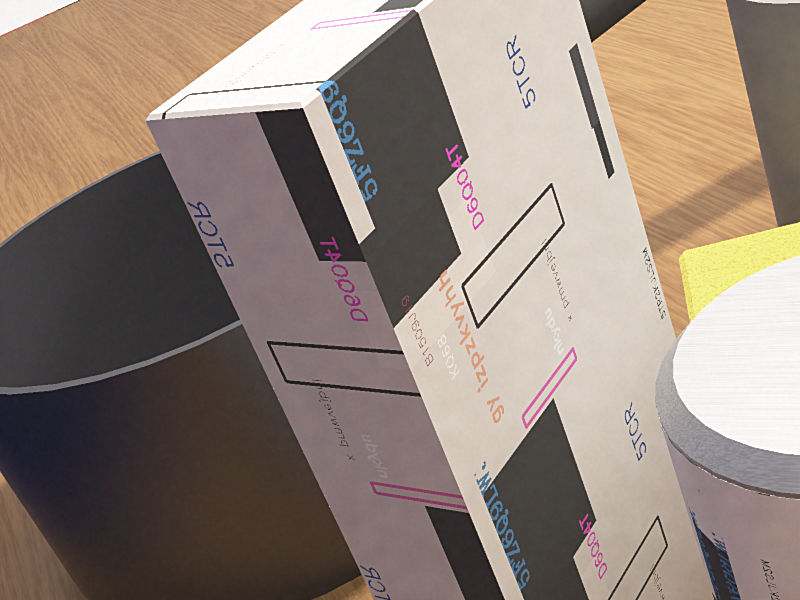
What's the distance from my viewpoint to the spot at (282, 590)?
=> about 0.387 m
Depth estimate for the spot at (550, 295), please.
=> about 0.261 m
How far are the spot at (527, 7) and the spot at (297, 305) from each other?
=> about 0.075 m
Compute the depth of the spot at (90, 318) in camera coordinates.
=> about 0.494 m
